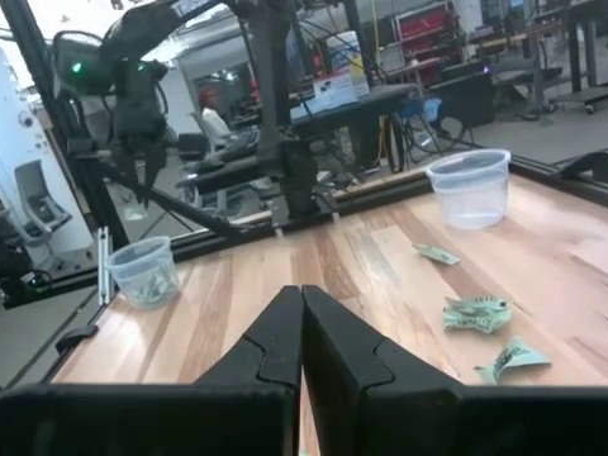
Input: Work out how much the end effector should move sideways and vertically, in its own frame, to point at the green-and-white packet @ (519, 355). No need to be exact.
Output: Move the gripper 20 centimeters to the right and 15 centimeters down.
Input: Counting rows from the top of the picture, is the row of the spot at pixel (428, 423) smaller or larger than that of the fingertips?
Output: The row number is larger for the spot at pixel (428, 423).
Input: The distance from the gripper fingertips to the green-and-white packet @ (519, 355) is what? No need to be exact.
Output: Around 30 centimeters to the green-and-white packet @ (519, 355).
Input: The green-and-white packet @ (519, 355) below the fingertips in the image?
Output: Yes.
